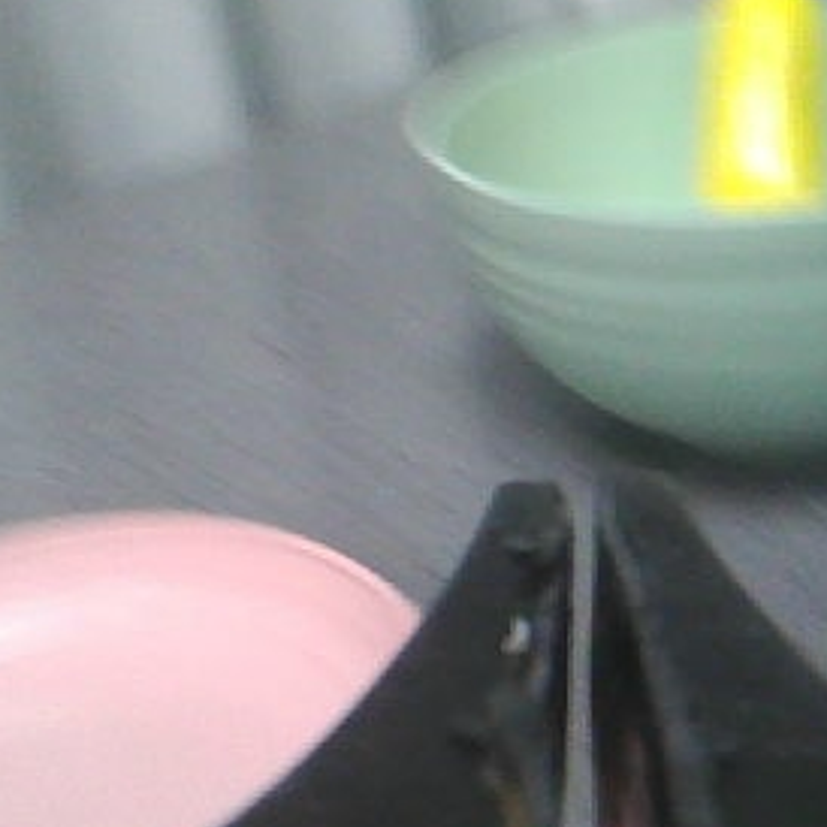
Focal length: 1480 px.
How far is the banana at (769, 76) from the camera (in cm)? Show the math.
True size ≈ 4.1 cm
Endpoints: (704, 76), (822, 76)
Size in the image = 822 − 704 = 118 px
Distance from the camera = focal length × true size ÷ size in the image = 1480 × 4.1 ÷ 118 = 51.4 cm
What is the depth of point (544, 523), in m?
0.102
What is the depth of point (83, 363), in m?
0.554
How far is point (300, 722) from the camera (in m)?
0.346
